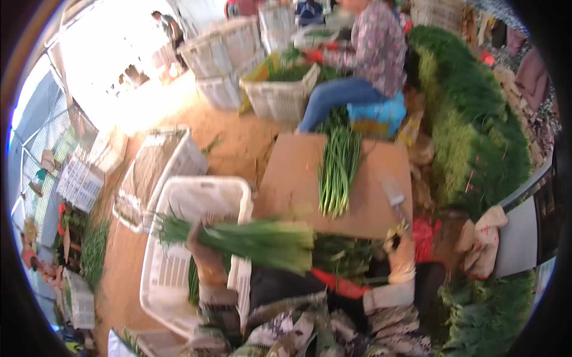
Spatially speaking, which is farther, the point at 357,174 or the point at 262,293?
the point at 357,174

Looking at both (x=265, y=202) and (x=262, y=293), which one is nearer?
(x=262, y=293)

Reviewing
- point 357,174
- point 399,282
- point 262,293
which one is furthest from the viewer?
point 357,174

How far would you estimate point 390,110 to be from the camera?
2.906 ft

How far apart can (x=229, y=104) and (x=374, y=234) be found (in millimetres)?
1496

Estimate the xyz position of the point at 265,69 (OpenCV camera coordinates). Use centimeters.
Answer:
(-17.9, -85.7, 126.1)

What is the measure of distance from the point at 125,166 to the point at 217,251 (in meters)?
2.07

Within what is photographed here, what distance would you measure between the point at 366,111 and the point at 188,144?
3.362 ft

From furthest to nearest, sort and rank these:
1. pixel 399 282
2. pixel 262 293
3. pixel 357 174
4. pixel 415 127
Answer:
pixel 415 127
pixel 357 174
pixel 262 293
pixel 399 282

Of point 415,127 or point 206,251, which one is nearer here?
point 206,251

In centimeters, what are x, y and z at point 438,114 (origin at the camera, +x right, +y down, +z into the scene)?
(104.4, -43.7, 88.9)

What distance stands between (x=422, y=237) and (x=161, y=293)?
133.6cm

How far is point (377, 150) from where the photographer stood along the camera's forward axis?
70.2 centimetres

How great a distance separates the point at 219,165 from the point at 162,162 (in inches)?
17.28

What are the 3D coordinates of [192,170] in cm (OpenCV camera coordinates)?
(-59.2, -4.6, 102.3)

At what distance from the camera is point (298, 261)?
0.41 metres

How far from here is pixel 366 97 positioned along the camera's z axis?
33.18 inches

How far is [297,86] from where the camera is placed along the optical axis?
38.72 inches

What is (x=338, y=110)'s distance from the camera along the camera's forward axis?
42.53 inches

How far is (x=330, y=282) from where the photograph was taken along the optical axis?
20.13 inches

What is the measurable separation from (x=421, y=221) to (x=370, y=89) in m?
0.74

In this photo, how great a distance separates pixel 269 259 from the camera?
0.39m

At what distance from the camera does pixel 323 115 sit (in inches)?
35.59
